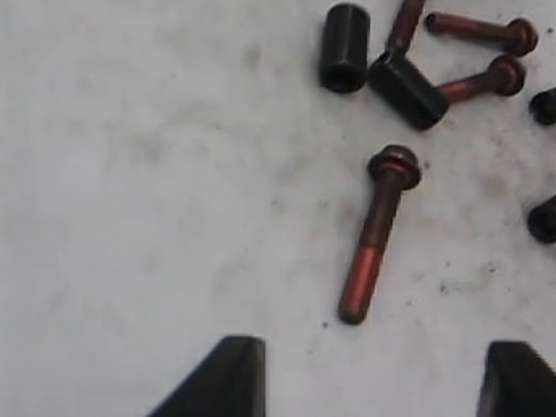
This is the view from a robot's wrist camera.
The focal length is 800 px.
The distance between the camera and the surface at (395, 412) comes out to 0.254 metres.
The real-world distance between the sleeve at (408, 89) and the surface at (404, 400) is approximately 0.123 metres.
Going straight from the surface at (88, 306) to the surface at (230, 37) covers 0.115 metres.
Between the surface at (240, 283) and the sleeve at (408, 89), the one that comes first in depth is the surface at (240, 283).
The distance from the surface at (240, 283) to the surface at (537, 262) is 0.160 metres.
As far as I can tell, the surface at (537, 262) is 0.340 metres from the camera.
